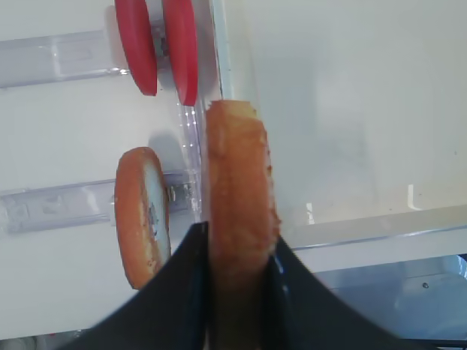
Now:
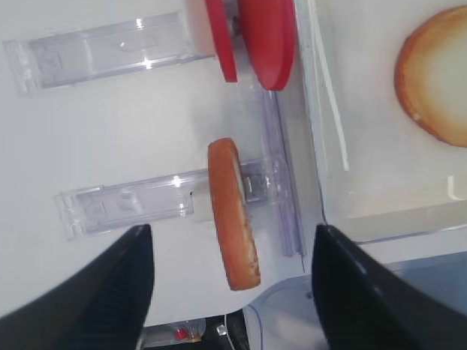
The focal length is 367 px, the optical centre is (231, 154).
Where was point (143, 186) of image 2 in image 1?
[67, 191]
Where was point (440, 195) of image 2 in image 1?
[344, 211]
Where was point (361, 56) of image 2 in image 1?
[275, 83]
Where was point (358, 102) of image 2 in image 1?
[273, 123]
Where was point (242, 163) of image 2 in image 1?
[164, 173]
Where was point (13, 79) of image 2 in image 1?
out of view
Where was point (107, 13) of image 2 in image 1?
[42, 25]
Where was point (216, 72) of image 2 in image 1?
hidden
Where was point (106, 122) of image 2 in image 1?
[34, 127]
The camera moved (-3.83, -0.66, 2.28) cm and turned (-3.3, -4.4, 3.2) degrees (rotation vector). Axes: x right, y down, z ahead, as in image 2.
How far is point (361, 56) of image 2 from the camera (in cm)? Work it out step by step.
In image 1: (275, 83)
Lens distortion: small
Corrected for the turn = (275, 83) rotated by (3.3, 4.4, -3.2) degrees = (300, 57)
Parallax in x = 300 − 361 = -61 px
Pixels from centre = 300 − 231 = 69 px
Depth = (focal length × move right − pixels from centre × move ahead) / parallax = (367 × (-3.83) − 69 × 2.28) / (-61) = (-1405.61 − 157.32) / (-61) = -1562.93 / (-61) = 25.6 cm
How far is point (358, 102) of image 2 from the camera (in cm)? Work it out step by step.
In image 1: (273, 123)
Lens distortion: small
Corrected for the turn = (273, 123) rotated by (3.3, 4.4, -3.2) degrees = (300, 98)
Parallax in x = 300 − 358 = -58 px
Pixels from centre = 300 − 231 = 69 px
Depth = (focal length × move right − pixels from centre × move ahead) / parallax = (367 × (-3.83) − 69 × 2.28) / (-58) = (-1405.61 − 157.32) / (-58) = -1562.93 / (-58) = 26.9 cm
